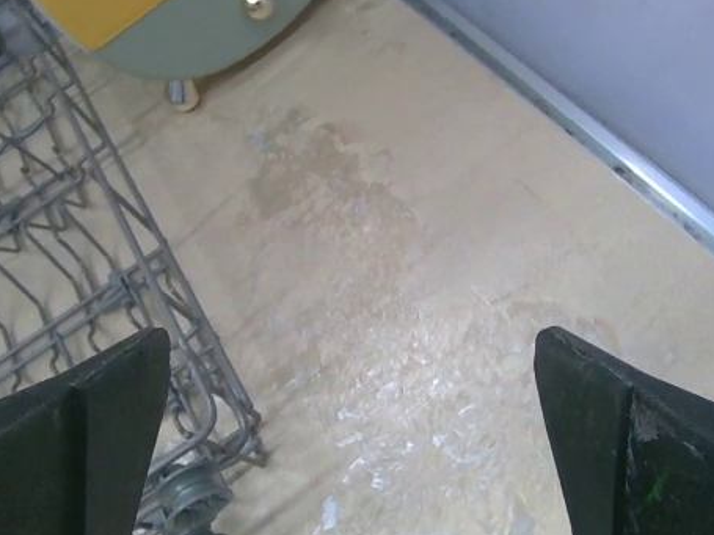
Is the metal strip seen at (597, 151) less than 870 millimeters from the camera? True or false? True.
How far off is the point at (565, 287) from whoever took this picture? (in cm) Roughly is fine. 34 centimeters.
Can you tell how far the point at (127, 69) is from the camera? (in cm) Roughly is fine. 41 centimeters.
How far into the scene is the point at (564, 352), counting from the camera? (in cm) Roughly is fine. 13 centimeters.
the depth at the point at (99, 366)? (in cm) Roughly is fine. 12 centimeters.
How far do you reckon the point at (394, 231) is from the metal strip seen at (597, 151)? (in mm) 135 millimeters.
